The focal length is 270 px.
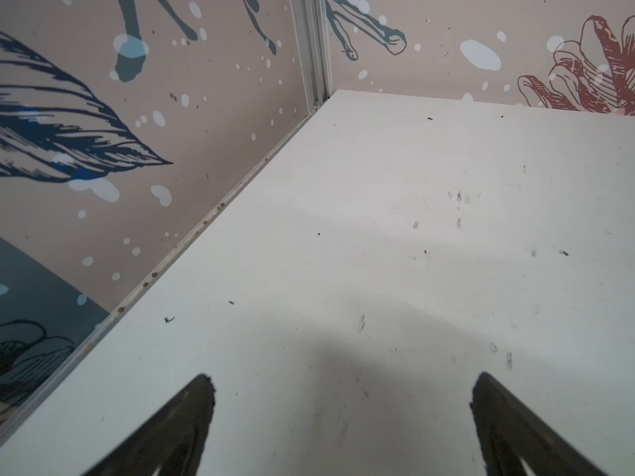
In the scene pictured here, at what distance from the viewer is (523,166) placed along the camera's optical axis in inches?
10.98

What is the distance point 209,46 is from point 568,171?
42.6cm

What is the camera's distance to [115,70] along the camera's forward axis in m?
0.255

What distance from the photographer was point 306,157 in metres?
0.351

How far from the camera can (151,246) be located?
1.060ft

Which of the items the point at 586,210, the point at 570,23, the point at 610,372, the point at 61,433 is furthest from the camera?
the point at 570,23

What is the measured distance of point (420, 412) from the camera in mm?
158

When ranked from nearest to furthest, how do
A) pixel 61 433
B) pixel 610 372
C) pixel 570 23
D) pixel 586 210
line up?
pixel 610 372, pixel 61 433, pixel 586 210, pixel 570 23

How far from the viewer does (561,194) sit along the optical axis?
0.245m

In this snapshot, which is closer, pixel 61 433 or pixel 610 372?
pixel 610 372

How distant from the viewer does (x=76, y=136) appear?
0.243 metres

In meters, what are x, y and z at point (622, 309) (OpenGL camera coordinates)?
(0.216, -0.047, -0.171)

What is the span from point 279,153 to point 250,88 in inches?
4.33

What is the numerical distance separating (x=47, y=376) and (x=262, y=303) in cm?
21.2

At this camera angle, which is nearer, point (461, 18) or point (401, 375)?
point (401, 375)

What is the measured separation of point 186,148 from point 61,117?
0.366 ft

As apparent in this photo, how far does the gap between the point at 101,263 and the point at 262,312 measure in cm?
18.3

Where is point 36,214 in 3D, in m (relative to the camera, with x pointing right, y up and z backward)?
(-0.223, 0.018, -0.235)

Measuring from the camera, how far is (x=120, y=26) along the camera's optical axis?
0.250 metres

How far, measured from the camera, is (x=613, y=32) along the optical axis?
0.976 ft

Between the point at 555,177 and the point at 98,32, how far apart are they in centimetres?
44.6

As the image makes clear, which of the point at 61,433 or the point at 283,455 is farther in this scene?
the point at 61,433

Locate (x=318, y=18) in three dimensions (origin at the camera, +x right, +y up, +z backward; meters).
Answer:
(0.004, 0.342, -0.439)
